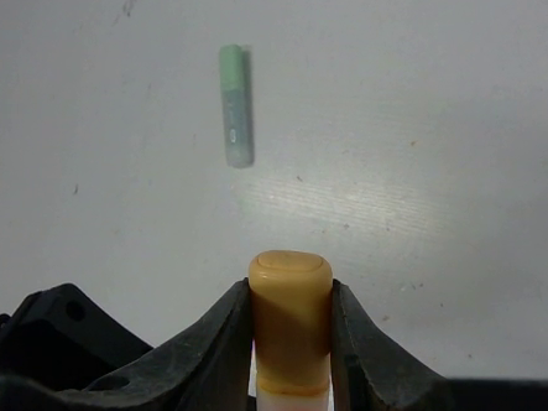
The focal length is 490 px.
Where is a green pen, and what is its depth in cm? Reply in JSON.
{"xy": [240, 156], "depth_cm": 46.7}
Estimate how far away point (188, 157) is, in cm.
50.0
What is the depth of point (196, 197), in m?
0.49
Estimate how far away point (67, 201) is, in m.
0.56
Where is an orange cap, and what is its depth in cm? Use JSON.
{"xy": [290, 281], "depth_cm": 13.2}
